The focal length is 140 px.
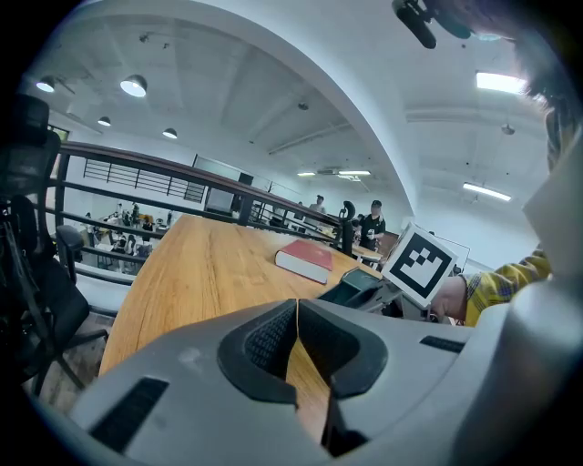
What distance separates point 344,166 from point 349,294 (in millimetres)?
5398

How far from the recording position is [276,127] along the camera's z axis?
3681mm

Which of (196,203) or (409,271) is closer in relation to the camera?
(409,271)

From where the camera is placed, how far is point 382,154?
162.4 centimetres

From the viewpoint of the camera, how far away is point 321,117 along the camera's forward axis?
2.732m

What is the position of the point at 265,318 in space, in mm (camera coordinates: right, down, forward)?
(-17, 51, 73)

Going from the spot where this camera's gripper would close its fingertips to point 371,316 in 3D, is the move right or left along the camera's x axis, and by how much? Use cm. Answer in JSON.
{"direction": "right", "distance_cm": 3.9}

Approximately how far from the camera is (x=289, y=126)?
350.0 centimetres

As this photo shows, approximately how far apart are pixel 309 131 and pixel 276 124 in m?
1.021

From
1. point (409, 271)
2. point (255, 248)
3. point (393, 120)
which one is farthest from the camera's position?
point (393, 120)

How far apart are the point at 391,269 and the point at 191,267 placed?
0.337 metres

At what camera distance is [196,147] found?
3901mm

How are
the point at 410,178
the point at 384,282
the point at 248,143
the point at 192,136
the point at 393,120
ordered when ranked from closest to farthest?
the point at 384,282 → the point at 393,120 → the point at 410,178 → the point at 192,136 → the point at 248,143

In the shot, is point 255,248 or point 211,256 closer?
point 211,256

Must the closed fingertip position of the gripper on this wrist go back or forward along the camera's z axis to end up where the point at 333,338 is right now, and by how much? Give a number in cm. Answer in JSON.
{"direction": "back", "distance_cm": 4.4}

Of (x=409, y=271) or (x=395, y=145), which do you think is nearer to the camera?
(x=409, y=271)

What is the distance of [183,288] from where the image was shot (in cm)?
18.1

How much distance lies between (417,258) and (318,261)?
309 mm

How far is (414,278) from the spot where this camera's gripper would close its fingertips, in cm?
11.9

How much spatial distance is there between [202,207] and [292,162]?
12.373ft

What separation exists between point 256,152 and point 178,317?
243.40 inches

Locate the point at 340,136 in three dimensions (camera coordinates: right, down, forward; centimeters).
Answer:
(124.0, -256.9, 316.0)

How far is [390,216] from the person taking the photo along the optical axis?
4195 mm

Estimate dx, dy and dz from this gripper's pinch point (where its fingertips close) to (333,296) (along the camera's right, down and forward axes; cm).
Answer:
(7.9, 8.6, 16.8)

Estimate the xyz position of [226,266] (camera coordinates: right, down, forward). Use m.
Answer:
(-0.159, 0.079, 0.300)

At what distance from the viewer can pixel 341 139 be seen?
3.272m

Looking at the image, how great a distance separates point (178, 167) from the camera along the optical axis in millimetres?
555
